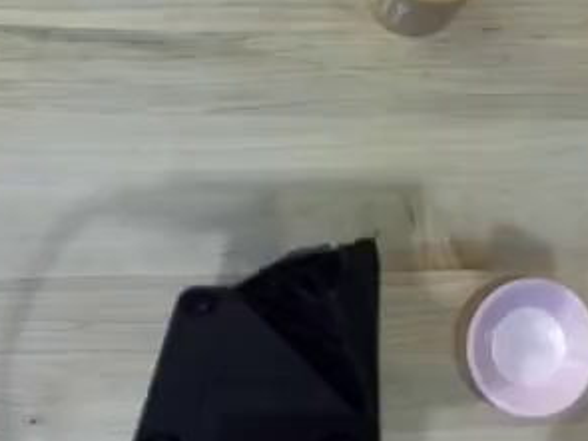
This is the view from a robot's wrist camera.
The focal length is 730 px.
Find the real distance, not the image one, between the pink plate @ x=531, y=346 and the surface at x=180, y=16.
around 0.278 metres
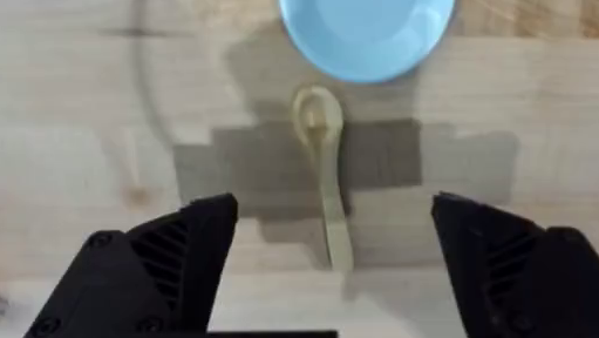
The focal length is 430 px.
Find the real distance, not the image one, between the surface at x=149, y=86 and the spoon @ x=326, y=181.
around 0.101 metres
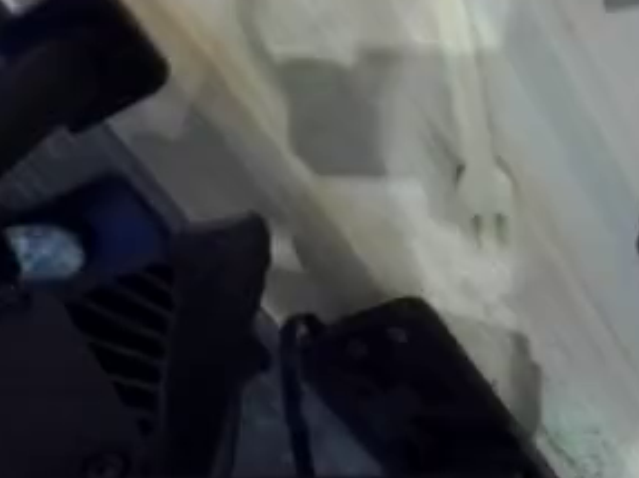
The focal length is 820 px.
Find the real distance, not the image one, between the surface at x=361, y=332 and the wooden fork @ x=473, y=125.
around 0.106 metres
